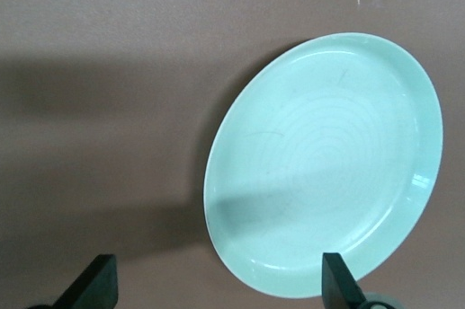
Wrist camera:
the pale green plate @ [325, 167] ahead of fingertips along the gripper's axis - 8.5 centimetres
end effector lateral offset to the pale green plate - right 6.9 centimetres
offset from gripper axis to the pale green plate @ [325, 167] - right 6.9 centimetres, up 2.8 centimetres
